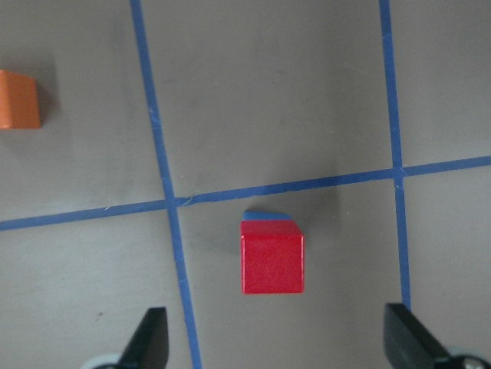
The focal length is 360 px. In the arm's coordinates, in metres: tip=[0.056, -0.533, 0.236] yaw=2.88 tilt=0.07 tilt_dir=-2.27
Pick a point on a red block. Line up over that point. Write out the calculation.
Red block: at (271, 244)
Where the gripper would land: (258, 252)
Offset right in the image: about 0.011 m
Offset up in the image: about 0.006 m
Image right, in the arm's axes = (cos(yaw), sin(yaw)) = (cos(2.88), sin(2.88)) = (-0.966, 0.259)
Image up, in the arm's axes = (-sin(yaw), cos(yaw)) = (-0.259, -0.966)
Move = offset right * image right + offset up * image up = 0.011 * (-0.966, 0.259) + 0.006 * (-0.259, -0.966) = (-0.012, -0.003) m
Target = tip + move = (0.056, -0.533) + (-0.012, -0.003) = (0.044, -0.536) m
Distance to move = sqrt((-0.012)^2 + (-0.003)^2) = 0.012 m
Lined up to begin with (within 0.02 m)? 0.012 < 0.02, so yes
